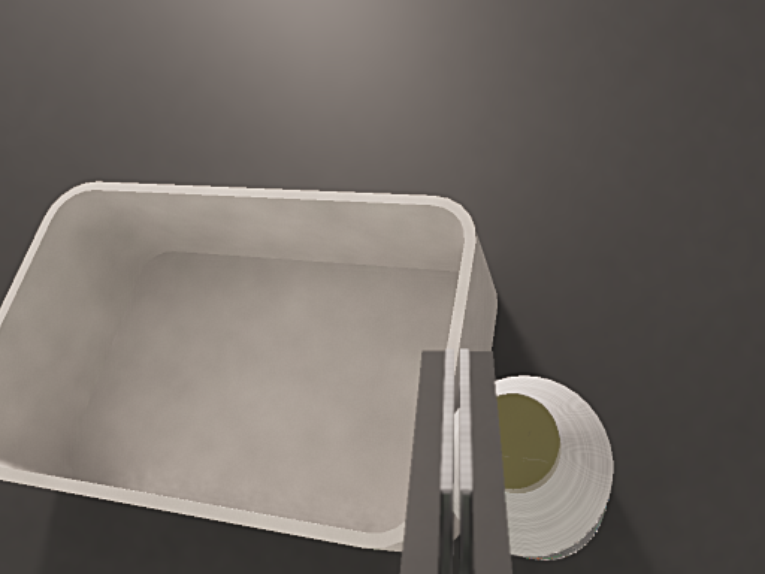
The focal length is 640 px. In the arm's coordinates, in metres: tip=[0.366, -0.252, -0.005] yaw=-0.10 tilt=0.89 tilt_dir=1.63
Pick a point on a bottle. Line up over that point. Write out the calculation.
Bottle: pixel (535, 461)
Going straight down, the gripper lands at: (509, 465)
Offset right in the image ≈ 0.009 m
Offset up in the image ≈ 0.001 m
Image right, in the arm's axes = (cos(yaw), sin(yaw)) = (cos(-0.10), sin(-0.10)) = (0.995, -0.100)
Image up, in the arm's axes = (-sin(yaw), cos(yaw)) = (0.100, 0.995)
Move = offset right · image right + offset up · image up = 0.009 · (0.995, -0.100) + 0.001 · (0.100, 0.995) = (0.009, 0.000) m
Target = tip + move = (0.366, -0.252) + (0.009, 0.000) = (0.375, -0.252) m
Length of the move = √(0.009² + 0.000²) = 0.009 m
Already lined up (within 0.02 m)? 0.009 < 0.02, so yes
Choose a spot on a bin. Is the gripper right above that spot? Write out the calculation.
Bin: pixel (229, 352)
Going straight down, the gripper lands at: (509, 465)
Offset right in the image ≈ -0.189 m
Offset up in the image ≈ 0.090 m
Image right, in the arm's axes = (cos(yaw), sin(yaw)) = (cos(-0.10), sin(-0.10)) = (0.995, -0.100)
Image up, in the arm's axes = (-sin(yaw), cos(yaw)) = (0.100, 0.995)
Move = offset right · image right + offset up · image up = -0.189 · (0.995, -0.100) + 0.090 · (0.100, 0.995) = (-0.179, 0.108) m
Target = tip + move = (0.366, -0.252) + (-0.179, 0.108) = (0.187, -0.144) m
Length of the move = √((-0.179)² + 0.108²) = 0.209 m
Lined up (within 0.02 m)? 0.209 ≥ 0.02, so no
